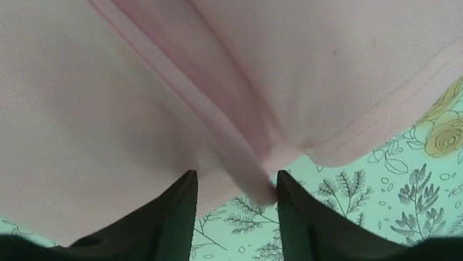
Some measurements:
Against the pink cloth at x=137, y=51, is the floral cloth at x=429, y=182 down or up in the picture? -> Down.
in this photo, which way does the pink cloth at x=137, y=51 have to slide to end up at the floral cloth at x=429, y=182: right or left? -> Right.
